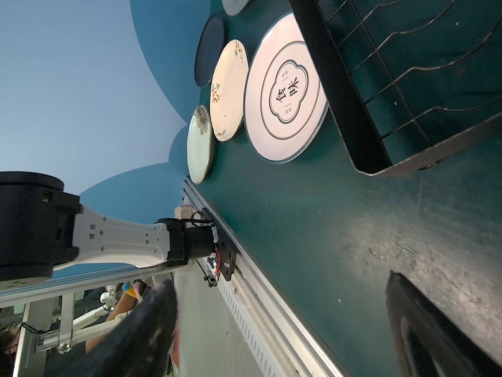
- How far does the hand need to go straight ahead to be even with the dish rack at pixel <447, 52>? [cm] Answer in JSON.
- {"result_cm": 13.8}
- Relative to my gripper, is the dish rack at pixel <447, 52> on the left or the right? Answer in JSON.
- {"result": "right"}
